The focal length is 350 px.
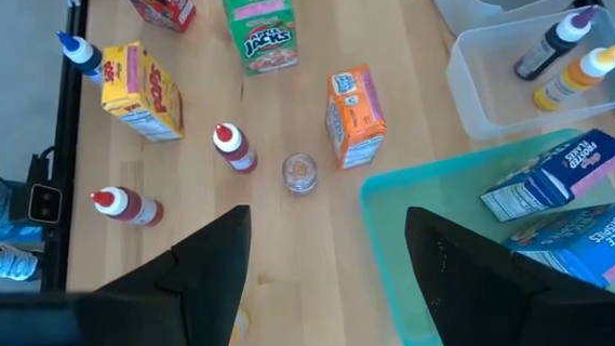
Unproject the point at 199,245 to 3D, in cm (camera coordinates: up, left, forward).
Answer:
(-1.6, 2.4, 7.6)

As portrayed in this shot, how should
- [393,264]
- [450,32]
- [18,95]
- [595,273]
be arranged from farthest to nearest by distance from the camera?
1. [18,95]
2. [450,32]
3. [393,264]
4. [595,273]

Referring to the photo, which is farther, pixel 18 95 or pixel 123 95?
pixel 18 95

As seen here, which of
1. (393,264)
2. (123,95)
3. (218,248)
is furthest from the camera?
(393,264)

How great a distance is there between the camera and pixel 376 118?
0.330 meters

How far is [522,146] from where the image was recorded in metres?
0.398

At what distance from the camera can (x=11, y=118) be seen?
1.411 meters

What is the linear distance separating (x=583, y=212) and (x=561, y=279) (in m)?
0.362

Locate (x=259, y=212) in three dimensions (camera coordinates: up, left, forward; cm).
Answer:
(-4.9, 5.9, 43.7)

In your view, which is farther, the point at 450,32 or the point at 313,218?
the point at 450,32

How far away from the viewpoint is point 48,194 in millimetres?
414

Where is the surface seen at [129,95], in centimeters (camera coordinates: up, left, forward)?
(7.8, 18.0, 34.5)

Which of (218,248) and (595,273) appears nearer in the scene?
(218,248)

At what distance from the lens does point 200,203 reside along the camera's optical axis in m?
0.442

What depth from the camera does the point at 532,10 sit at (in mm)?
450

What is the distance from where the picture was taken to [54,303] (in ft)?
0.111

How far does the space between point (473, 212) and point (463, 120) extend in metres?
0.118

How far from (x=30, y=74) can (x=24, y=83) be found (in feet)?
0.163

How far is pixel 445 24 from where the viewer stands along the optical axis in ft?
1.622

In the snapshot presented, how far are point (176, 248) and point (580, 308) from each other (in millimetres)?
72

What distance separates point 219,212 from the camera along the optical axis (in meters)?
0.438

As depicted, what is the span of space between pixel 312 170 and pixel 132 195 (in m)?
0.197

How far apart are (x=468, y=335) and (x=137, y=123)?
0.403m
